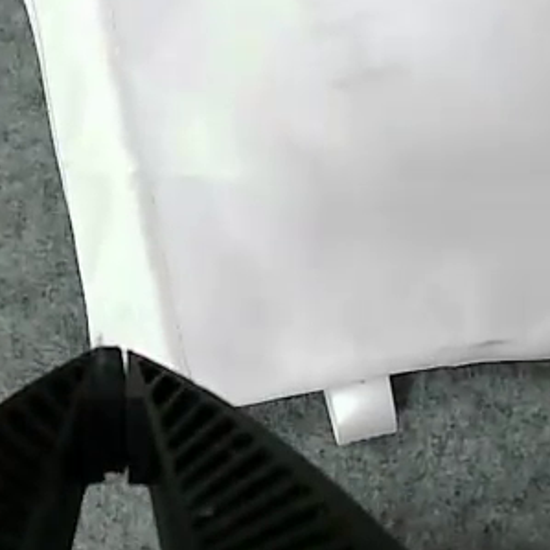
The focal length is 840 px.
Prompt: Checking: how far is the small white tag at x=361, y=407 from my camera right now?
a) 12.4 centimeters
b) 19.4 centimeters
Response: b)

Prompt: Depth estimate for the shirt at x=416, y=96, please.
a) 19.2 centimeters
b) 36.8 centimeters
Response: a)

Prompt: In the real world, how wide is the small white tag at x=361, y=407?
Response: 1.5 centimeters

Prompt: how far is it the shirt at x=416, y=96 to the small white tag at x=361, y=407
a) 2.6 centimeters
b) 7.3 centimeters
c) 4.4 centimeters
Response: b)

